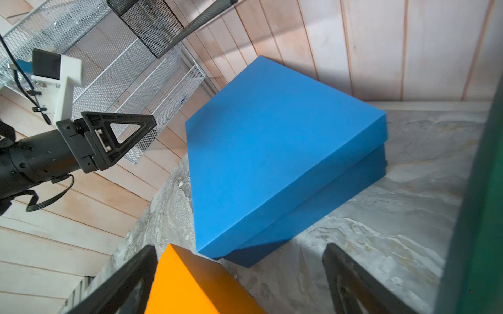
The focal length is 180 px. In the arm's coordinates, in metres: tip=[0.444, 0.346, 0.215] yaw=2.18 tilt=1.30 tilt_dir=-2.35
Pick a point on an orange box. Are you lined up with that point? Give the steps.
Orange box: pixel (194, 286)
Spot straight below the gripper: (332, 305)
Offset right in the picture ≈ -0.111 m
Offset up in the picture ≈ 0.008 m
Picture right, in the arm's axes = (cos(yaw), sin(yaw)) = (cos(2.18), sin(2.18)) = (-0.572, 0.820)
Picture up, in the arm's axes = (-sin(yaw), cos(yaw)) = (-0.820, -0.572)
Move = offset right * picture right + offset up * picture up = -0.111 * (-0.572, 0.820) + 0.008 * (-0.820, -0.572) = (0.057, -0.096) m
Goal = tip + move = (0.444, 0.346) + (0.057, -0.096) = (0.501, 0.250) m
Distance to move = sqrt(0.057^2 + (-0.096)^2) = 0.112 m
Lined up (within 0.02 m)? 0.112 >= 0.02, so no
